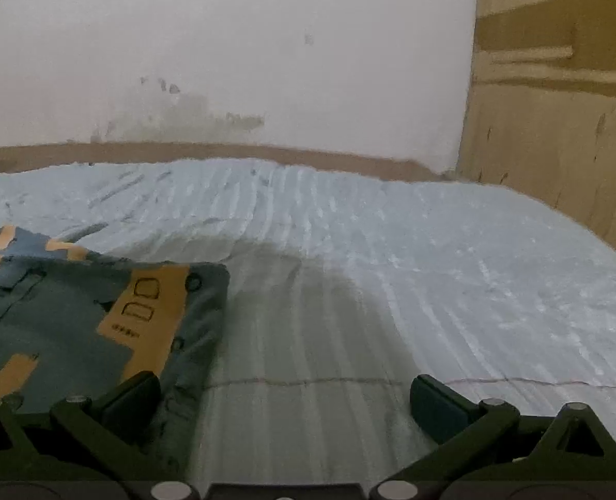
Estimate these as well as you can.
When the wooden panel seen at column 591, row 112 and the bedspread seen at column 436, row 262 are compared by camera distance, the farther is the wooden panel.
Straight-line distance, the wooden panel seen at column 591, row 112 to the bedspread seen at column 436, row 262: 692mm.
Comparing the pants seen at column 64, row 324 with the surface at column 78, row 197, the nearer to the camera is the pants seen at column 64, row 324.
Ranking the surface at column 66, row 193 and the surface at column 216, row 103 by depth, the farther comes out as the surface at column 216, row 103.
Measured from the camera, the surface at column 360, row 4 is 1204mm away.
